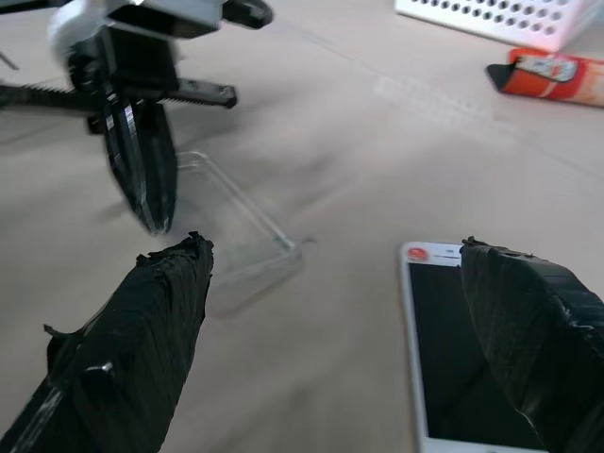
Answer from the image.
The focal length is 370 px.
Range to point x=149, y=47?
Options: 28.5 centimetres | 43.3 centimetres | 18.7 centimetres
18.7 centimetres

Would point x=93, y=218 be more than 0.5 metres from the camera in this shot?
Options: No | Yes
No

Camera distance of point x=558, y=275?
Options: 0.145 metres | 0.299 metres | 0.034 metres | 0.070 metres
0.070 metres

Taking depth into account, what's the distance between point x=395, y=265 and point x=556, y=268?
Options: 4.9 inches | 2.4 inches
4.9 inches

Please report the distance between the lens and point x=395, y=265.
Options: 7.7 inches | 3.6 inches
7.7 inches

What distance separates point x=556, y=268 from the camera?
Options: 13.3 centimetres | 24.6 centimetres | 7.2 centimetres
7.2 centimetres

